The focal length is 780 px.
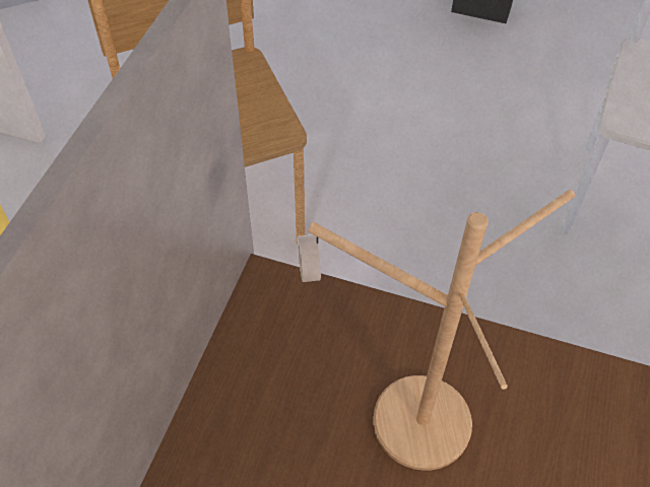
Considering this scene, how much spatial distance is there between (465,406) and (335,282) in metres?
0.27

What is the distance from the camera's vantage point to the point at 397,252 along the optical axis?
2.40 metres

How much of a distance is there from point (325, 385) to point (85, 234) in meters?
0.51

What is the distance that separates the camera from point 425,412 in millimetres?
1017

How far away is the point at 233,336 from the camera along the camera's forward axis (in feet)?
3.75

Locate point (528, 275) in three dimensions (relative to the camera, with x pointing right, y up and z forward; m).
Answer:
(0.610, -0.096, 2.351)

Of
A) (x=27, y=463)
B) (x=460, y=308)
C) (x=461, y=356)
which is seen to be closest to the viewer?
(x=27, y=463)

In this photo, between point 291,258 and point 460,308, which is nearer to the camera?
point 460,308

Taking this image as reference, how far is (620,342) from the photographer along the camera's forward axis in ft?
7.28

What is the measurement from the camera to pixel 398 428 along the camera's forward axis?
41.27 inches

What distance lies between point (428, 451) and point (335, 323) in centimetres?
23.5

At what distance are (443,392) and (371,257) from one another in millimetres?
351

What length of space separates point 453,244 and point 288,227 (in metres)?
0.51

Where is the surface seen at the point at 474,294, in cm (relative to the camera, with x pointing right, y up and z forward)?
(44.1, -15.1, 230.9)

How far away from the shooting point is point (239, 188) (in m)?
1.08

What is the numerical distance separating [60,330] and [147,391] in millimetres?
275

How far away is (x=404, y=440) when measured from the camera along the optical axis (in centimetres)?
103.8

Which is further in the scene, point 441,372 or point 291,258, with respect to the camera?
point 291,258

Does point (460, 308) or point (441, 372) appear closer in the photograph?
point (460, 308)

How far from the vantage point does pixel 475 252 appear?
72.5 centimetres

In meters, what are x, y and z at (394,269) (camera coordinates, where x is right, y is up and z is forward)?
(0.072, -0.027, 0.810)

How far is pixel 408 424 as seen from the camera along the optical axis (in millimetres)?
1052

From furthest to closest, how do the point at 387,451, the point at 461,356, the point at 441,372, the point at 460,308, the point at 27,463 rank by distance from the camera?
the point at 461,356 > the point at 387,451 > the point at 441,372 > the point at 460,308 > the point at 27,463
